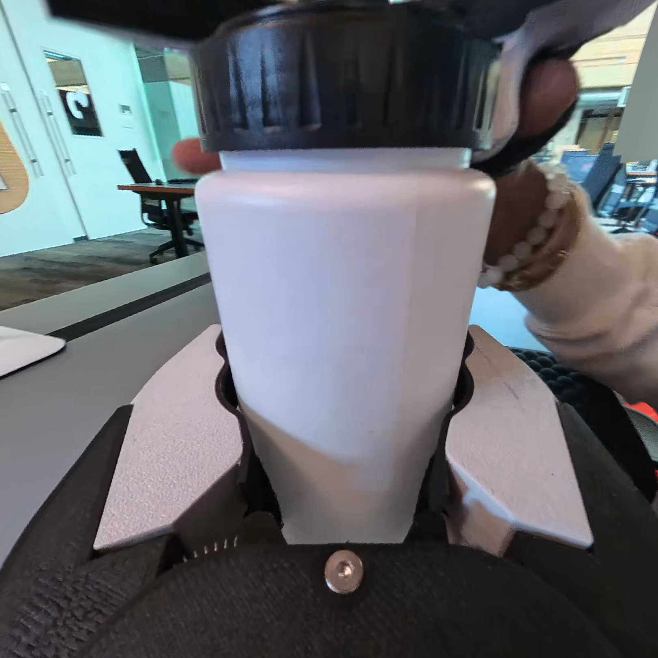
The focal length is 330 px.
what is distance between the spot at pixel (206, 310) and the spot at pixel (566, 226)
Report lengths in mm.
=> about 449 mm
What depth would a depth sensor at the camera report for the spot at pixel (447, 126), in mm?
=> about 56 mm
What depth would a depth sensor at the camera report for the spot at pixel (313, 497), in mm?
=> about 90 mm
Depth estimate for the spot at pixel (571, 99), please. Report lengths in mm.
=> about 85 mm
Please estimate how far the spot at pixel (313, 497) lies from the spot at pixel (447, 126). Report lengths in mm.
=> about 91 mm
